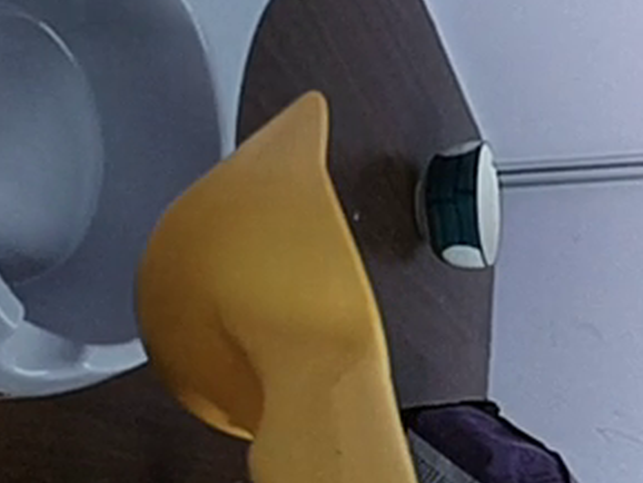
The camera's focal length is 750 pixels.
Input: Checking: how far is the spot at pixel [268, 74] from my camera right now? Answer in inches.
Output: Estimated at 16.3 inches.
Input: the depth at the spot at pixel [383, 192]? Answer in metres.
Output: Maybe 0.598 metres.
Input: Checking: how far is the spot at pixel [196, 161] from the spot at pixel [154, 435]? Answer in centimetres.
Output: 12.3 centimetres or so.
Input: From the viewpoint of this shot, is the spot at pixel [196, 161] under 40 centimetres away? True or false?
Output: True
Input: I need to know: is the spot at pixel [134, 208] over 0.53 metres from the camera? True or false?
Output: False
